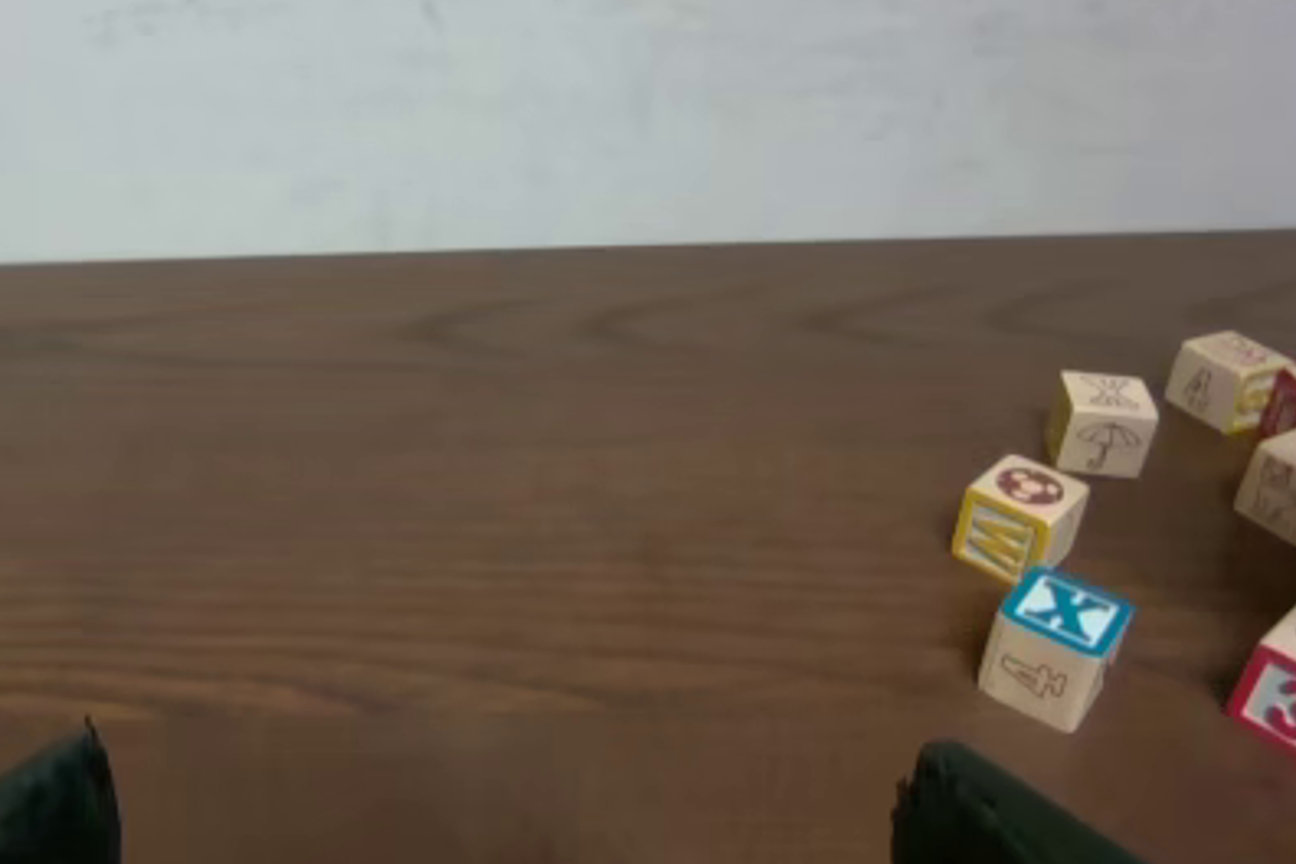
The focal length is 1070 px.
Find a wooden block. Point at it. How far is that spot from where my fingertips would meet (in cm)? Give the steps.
Where the fingertips would meet: pixel (498, 794), depth: about 9.5 cm
Wooden block: pixel (1019, 512), depth: about 34.5 cm
Forward = object depth - fingertip depth = 34.5 - 9.5 = 25.0 cm
Right of the fingertips: about 16.7 cm
Down from the fingertips: about -0.3 cm
Total distance = sqrt(forward^2 + right^2 + down^2) = sqrt(25.0^2 + 16.7^2 + (-0.3)^2) = 30.1 cm
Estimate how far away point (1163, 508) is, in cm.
39.0
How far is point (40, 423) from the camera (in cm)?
46.5
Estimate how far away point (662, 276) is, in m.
0.575
